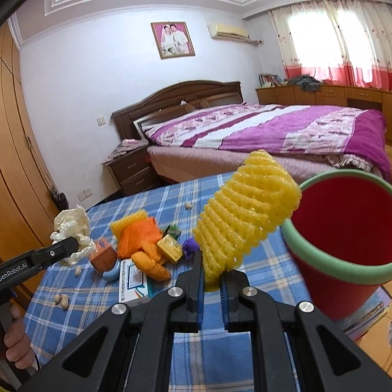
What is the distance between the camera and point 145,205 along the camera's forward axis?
1.583 feet

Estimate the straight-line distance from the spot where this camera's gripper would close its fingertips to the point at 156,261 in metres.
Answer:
0.161

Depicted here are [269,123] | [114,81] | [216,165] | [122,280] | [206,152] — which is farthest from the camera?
[114,81]

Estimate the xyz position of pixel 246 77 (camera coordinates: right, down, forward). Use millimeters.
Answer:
(864, -2188, 2787)

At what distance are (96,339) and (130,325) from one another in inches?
0.65

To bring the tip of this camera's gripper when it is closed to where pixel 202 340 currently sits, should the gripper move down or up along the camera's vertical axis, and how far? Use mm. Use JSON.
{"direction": "down", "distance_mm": 111}

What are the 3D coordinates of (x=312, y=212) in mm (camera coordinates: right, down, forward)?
(238, 30, 324)

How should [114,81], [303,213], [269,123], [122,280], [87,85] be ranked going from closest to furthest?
[122,280] → [303,213] → [269,123] → [87,85] → [114,81]

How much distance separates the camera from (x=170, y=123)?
194.4 cm

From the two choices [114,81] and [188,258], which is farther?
[114,81]

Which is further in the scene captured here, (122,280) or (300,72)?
(300,72)

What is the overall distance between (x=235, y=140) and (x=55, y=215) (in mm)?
1435

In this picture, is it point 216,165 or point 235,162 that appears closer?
point 235,162

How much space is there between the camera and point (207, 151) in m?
1.139

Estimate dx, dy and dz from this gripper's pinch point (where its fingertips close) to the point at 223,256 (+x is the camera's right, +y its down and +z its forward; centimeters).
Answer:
(0.2, -1.6, -3.8)

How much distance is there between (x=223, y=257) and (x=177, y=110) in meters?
2.358

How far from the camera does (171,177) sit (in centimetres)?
164.3

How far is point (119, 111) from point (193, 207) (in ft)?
6.334

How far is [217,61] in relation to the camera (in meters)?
2.375

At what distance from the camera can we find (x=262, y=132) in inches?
36.72

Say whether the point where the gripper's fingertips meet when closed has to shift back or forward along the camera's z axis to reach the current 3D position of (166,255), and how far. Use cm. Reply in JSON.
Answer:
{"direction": "forward", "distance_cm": 14.5}

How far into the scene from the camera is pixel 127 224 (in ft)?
1.064

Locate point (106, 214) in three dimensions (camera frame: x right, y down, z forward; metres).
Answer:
(-0.272, 0.050, 0.515)

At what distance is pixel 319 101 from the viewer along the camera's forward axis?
2.124 m

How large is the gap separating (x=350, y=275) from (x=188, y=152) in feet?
4.057

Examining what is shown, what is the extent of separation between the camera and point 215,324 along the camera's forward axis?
0.562 feet

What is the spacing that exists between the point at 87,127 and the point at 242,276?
7.135 feet
